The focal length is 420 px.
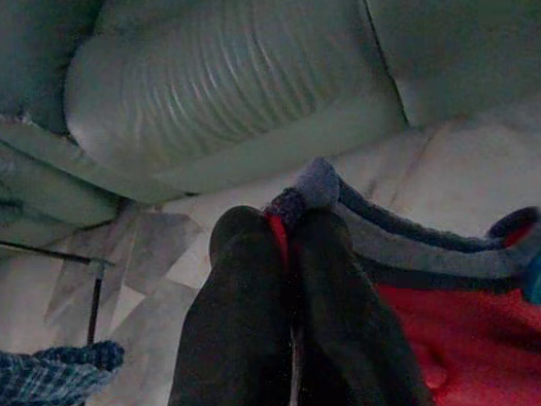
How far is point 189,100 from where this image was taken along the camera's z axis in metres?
0.604

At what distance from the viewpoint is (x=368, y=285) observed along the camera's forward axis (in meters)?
0.068

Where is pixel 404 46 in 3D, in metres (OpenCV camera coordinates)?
(0.165, -0.193, 0.518)

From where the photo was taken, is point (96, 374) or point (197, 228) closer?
point (96, 374)

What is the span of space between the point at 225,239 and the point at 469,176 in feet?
2.399

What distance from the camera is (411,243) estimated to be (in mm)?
113

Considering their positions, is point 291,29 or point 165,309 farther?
point 165,309

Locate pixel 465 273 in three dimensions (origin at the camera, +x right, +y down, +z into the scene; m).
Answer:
(0.060, 0.022, 0.129)

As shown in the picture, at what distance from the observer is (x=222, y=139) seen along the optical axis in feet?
2.155

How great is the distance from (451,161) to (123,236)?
77.8cm

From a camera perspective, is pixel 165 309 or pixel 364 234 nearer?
pixel 364 234

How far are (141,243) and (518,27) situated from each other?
85.1 cm

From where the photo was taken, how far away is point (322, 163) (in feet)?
0.311

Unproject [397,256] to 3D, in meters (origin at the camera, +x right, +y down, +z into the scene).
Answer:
(0.034, 0.014, 0.111)

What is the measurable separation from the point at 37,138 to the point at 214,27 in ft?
1.279

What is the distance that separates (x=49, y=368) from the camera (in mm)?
407

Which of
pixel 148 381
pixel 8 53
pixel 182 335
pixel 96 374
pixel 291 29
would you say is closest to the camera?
pixel 182 335

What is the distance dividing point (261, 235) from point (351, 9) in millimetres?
489

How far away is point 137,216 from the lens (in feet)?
3.441

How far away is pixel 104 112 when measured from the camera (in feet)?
2.143

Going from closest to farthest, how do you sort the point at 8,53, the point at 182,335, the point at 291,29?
1. the point at 182,335
2. the point at 291,29
3. the point at 8,53

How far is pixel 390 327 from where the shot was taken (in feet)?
0.201

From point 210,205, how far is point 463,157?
1.737ft
